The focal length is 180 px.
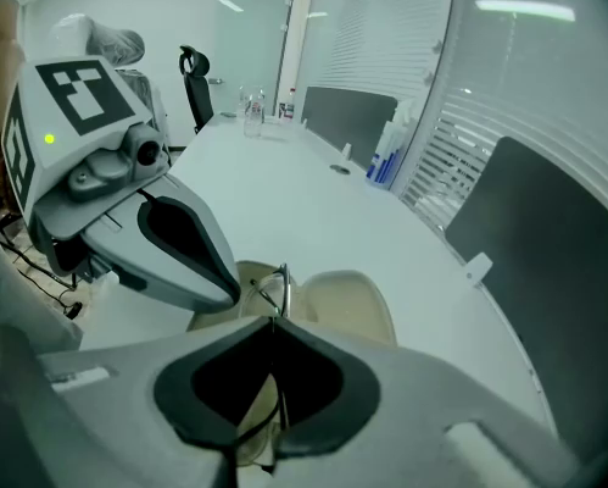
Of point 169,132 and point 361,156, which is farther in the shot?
point 169,132

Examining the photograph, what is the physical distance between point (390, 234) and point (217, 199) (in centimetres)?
34.1

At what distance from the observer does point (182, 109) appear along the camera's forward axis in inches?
63.57

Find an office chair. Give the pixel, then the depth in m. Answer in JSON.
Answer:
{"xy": [197, 77], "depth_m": 0.625}

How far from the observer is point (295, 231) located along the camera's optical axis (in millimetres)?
293

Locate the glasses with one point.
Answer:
(282, 284)

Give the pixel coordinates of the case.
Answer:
(352, 304)

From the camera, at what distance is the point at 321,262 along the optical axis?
0.260 metres

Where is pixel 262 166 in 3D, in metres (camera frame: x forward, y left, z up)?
(0.448, 0.106, 0.205)

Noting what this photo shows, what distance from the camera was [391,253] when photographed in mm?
316

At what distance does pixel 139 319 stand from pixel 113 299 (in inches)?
1.72

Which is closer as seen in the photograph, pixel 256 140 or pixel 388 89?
pixel 388 89

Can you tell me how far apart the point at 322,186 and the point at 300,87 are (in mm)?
1153

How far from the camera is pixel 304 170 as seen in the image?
489mm

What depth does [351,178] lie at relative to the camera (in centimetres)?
52.9

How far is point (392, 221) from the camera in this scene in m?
0.401

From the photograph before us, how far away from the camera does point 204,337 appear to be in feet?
0.248

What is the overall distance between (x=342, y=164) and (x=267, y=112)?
1.949m

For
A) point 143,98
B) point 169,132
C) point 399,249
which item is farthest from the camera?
point 169,132

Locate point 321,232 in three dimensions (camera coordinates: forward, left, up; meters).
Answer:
(0.307, -0.029, 0.019)
